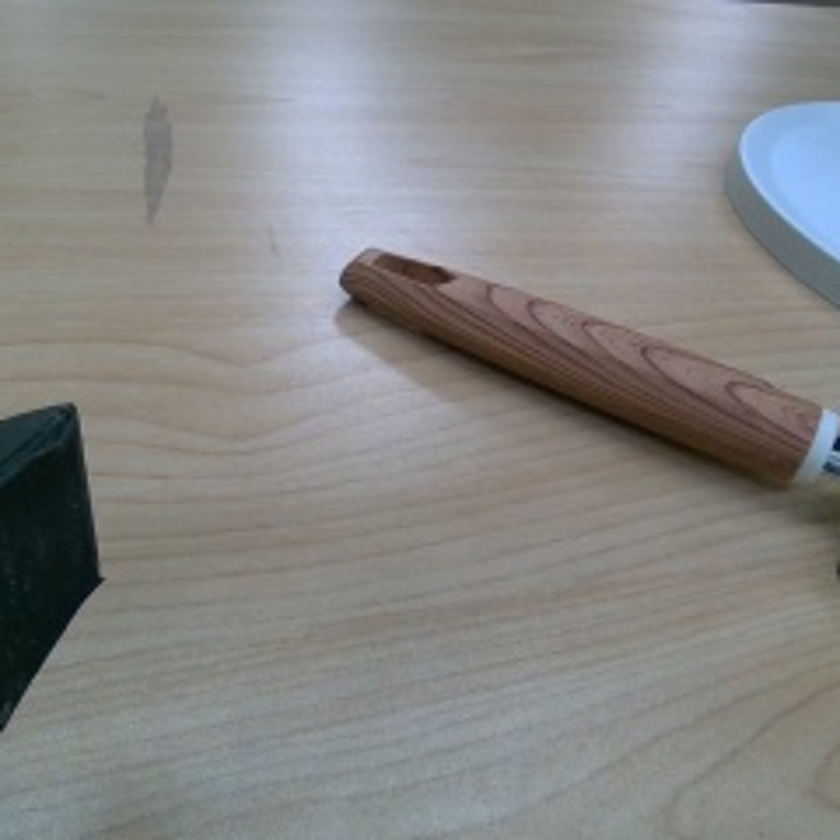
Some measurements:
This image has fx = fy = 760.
Assuming the axes x right, y down, z forward, what is the location of the brown wooden handle in cm relative to the camera?
=> [6.4, -0.6, 16.8]
